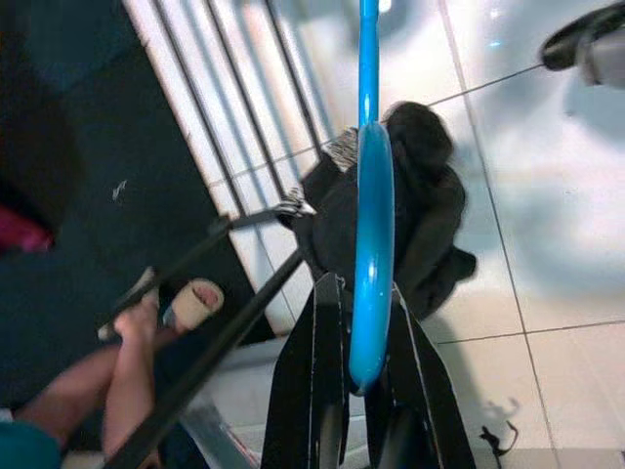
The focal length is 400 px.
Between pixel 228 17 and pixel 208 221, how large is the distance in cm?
46.9

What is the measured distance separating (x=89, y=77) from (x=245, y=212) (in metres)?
0.50

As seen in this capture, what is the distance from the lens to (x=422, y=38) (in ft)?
2.38

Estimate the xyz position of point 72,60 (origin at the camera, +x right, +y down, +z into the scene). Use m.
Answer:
(-0.578, -0.425, 0.940)

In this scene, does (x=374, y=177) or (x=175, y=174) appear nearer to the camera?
(x=374, y=177)

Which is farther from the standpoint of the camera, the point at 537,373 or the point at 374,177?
the point at 537,373

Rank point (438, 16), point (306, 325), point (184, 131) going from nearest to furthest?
1. point (306, 325)
2. point (438, 16)
3. point (184, 131)

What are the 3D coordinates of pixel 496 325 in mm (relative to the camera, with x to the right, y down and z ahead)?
(412, 200, 892)

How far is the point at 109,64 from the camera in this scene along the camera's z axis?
3.003 ft

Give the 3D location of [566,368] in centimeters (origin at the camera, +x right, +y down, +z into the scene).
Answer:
(56.6, 29.4, 88.1)

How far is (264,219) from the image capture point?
0.86m

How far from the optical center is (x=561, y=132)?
0.71 metres

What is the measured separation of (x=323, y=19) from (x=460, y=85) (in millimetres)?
293

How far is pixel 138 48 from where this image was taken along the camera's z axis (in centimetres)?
88.5

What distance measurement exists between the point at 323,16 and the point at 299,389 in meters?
0.83

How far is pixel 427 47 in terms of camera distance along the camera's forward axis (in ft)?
2.39

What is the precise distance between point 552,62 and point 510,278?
42.9 cm

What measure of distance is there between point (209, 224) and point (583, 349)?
910 millimetres

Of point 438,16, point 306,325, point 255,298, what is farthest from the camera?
point 438,16

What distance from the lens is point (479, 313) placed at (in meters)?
0.90

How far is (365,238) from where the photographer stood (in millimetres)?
71

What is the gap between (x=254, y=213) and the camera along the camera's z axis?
0.86 metres
